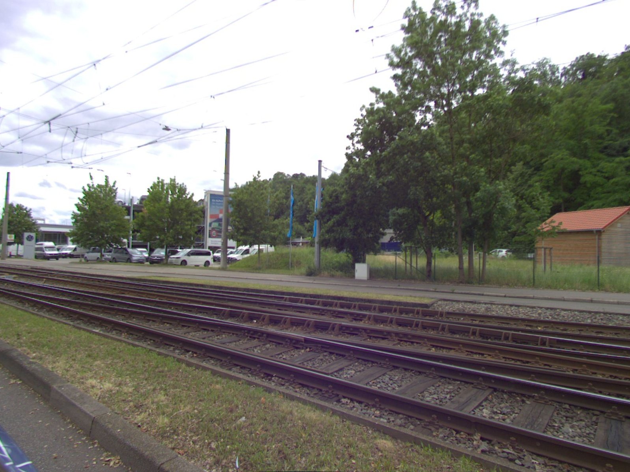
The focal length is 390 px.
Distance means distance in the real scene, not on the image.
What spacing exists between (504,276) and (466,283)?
1.86m

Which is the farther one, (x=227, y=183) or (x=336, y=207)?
(x=227, y=183)

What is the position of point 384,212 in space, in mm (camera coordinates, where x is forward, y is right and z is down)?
(23927, 4203, -1353)

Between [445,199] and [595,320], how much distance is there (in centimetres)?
1538

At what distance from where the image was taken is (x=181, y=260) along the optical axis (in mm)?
40642

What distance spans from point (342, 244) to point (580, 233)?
1895cm

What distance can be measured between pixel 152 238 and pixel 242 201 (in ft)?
42.7

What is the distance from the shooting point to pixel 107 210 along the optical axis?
4500cm

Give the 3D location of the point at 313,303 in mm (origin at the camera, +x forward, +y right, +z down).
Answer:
(12073, -65, 1998)

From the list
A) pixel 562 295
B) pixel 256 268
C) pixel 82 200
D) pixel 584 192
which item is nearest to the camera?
pixel 562 295

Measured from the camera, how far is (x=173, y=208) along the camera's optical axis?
35950 mm

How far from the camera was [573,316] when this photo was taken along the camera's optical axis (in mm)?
9898

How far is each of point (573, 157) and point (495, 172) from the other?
40.4 meters

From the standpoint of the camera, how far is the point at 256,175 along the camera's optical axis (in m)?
31.6

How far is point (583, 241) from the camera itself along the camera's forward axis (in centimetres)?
3076

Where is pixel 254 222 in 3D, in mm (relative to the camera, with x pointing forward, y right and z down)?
(30873, -4761, -1060)

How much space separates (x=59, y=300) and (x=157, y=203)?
28608 mm

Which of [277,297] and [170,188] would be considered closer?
[277,297]

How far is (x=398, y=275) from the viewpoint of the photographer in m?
24.2

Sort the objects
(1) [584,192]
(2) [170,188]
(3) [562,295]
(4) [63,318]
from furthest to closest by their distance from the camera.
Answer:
1. (1) [584,192]
2. (2) [170,188]
3. (3) [562,295]
4. (4) [63,318]

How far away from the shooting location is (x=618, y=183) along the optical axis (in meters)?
50.1

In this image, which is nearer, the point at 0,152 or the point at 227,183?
the point at 0,152

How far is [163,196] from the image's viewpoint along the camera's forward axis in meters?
38.9
